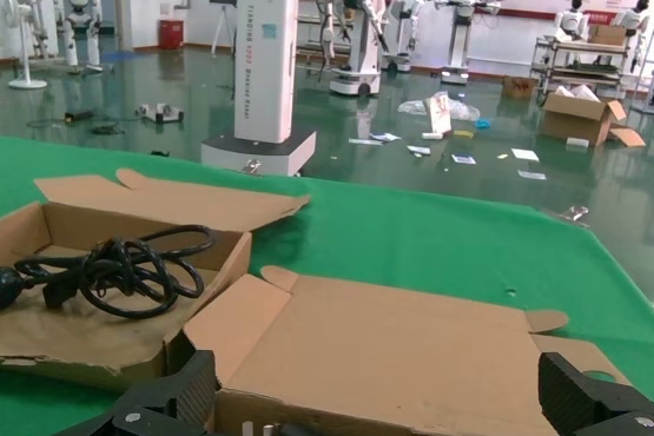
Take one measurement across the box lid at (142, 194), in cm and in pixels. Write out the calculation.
Physical span: about 31.5 cm
Edge pixels: (38, 179), (286, 216)
Span in pixels = sqrt((286 - 38)^2 + (216 - 179)^2) = 251 px
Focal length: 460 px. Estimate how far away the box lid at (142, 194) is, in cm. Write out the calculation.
Depth = focal length * physical span / span in pixels = 460 * 31.5 / 251 = 57.7 cm
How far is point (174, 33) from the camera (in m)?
6.739
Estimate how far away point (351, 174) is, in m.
3.091
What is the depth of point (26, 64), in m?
4.627
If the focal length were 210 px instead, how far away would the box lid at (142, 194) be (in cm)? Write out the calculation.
Depth = focal length * physical span / span in pixels = 210 * 31.5 / 251 = 26.4 cm
